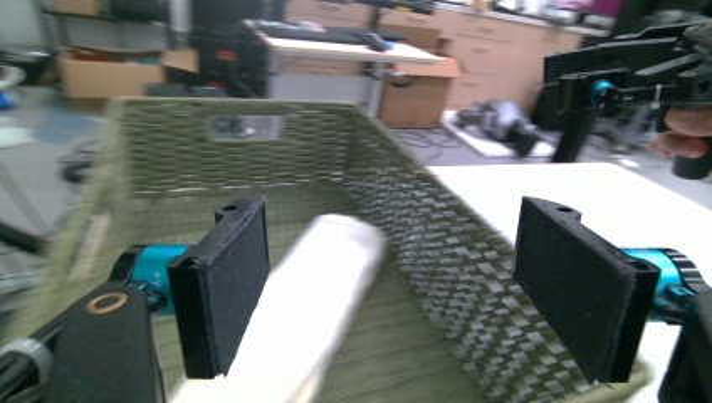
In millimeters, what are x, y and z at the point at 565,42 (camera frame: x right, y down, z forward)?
(1799, -1370, 3119)

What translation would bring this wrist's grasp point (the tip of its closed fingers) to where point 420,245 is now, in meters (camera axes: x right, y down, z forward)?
(0.048, 0.033, 0.216)

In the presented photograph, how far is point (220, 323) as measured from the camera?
71 millimetres

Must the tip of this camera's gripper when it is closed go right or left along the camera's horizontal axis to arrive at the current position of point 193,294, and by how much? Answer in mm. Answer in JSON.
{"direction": "left", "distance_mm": 39}

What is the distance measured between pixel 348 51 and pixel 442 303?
141.7 centimetres

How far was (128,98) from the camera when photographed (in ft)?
1.179

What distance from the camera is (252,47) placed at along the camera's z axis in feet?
7.834

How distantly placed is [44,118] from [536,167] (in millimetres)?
2525

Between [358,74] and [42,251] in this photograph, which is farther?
[358,74]

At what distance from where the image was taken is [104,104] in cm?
221.0

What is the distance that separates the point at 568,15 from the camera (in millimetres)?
3139

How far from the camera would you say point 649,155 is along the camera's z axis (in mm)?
3007

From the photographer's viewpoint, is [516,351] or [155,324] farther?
[155,324]

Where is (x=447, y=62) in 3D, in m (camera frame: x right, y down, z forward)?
(0.631, -0.961, 2.519)

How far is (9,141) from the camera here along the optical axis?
5.808ft

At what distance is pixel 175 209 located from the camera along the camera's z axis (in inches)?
15.96

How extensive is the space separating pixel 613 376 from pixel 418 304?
277mm

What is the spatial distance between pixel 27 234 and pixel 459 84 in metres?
2.880

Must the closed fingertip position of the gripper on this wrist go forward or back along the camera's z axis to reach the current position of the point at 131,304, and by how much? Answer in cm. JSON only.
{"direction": "back", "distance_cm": 5.1}

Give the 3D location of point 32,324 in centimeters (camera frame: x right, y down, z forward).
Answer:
(-13.6, 5.2, 15.2)

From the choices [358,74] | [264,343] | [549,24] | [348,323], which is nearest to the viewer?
[264,343]

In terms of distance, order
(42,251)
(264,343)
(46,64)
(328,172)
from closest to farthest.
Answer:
(264,343) < (328,172) < (42,251) < (46,64)

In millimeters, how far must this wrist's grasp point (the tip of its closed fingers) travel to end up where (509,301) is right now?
165

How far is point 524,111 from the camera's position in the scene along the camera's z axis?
11.149 feet

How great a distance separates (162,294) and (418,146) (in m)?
2.442

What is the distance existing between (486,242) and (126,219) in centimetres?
33.2
